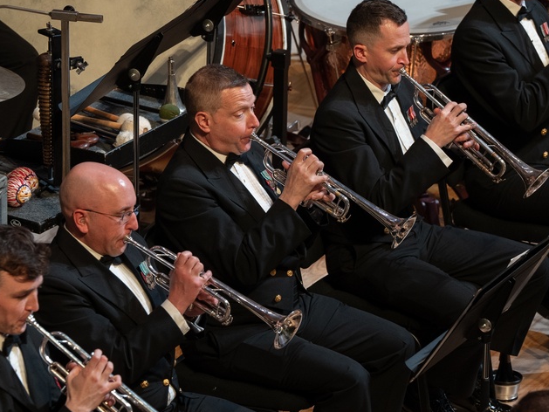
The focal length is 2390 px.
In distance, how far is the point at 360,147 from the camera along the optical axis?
29.5ft

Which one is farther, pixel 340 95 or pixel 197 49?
pixel 197 49

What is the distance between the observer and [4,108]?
37.5 feet

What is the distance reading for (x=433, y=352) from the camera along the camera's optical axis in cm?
688

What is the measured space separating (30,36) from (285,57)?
2.66m

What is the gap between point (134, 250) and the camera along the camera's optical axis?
26.2 ft

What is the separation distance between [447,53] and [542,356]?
1.98 m

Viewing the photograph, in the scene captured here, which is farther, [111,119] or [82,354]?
[111,119]

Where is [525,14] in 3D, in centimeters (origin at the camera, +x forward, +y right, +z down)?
(1036, 109, -83)

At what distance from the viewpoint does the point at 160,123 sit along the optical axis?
34.8 ft

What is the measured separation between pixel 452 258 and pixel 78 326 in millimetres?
2411

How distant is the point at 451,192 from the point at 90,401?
6135mm

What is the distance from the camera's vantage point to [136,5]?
1170 cm

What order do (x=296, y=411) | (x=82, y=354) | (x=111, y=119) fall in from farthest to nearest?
(x=111, y=119) → (x=296, y=411) → (x=82, y=354)

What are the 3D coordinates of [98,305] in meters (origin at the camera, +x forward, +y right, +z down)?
(7.44, -0.55, 0.31)

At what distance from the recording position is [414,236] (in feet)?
30.6

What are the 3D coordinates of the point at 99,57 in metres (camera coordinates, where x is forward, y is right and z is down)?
(11.83, -0.86, -0.73)

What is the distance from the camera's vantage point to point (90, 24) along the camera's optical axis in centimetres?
1180

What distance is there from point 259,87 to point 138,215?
1.25 m

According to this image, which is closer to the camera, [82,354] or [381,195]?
[82,354]

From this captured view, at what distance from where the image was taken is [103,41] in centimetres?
1184

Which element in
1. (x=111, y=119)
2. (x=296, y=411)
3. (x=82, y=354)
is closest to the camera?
(x=82, y=354)

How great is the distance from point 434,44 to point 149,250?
392 cm
